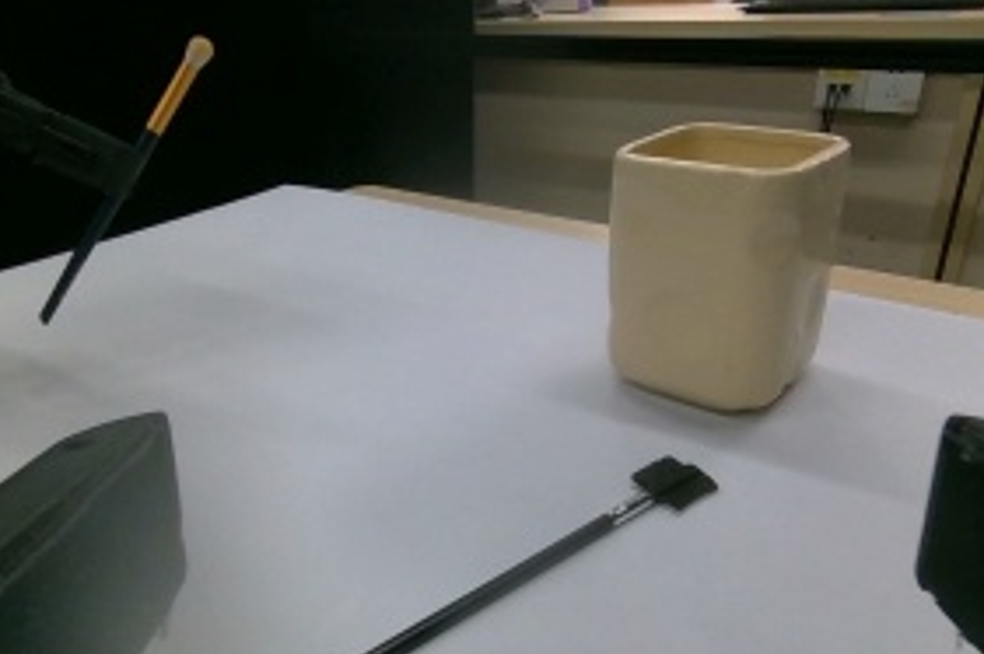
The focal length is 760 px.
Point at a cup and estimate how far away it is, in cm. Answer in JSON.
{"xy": [730, 190], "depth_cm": 29.1}
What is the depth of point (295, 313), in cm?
47.2
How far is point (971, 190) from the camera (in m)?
1.329
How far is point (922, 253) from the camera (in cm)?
142.2
